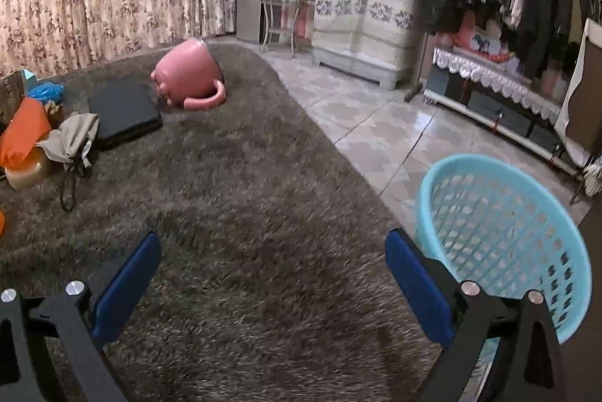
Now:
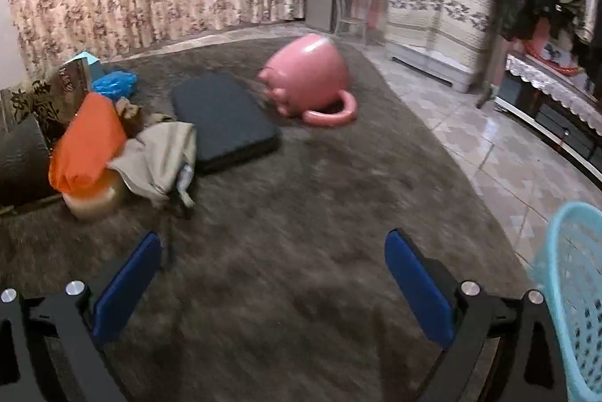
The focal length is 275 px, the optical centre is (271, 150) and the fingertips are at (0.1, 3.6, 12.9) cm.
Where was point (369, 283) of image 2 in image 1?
[206, 209]
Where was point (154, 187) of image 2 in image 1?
[65, 155]
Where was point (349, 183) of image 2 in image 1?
[207, 145]
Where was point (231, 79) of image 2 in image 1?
[136, 83]
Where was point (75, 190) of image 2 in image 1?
[14, 165]
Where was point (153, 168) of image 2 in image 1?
[65, 143]
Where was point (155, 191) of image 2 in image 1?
[65, 157]
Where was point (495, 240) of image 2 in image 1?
[347, 182]
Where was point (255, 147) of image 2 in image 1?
[140, 127]
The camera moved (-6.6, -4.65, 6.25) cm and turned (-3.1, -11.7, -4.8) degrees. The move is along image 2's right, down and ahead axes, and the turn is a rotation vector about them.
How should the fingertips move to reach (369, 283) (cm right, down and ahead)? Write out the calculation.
Match in image 1: (206, 209)
Lens distortion: too large to triangulate
Depth by eye: about 13.8 cm
Right of the camera: about 5.7 cm
Down from the camera: about 7.6 cm
From the fingertips = (right, down, depth) - fingertips = (5.7, 7.6, 13.8) - (0.1, 3.6, 12.9) = (5.6, 4.0, 0.9) cm
Would the fingertips close on that exact spot? no
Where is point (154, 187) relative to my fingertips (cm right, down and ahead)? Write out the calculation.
Match in image 1: (65, 155)
Lens distortion: too large to triangulate
Depth by eye: about 17.4 cm
Right of the camera: about -7.9 cm
Down from the camera: about 2.5 cm
From the fingertips = (right, down, depth) - fingertips = (-7.9, 2.5, 17.4) - (0.1, 3.6, 12.9) = (-8.0, -1.1, 4.5) cm
Would the fingertips close on that exact spot? no
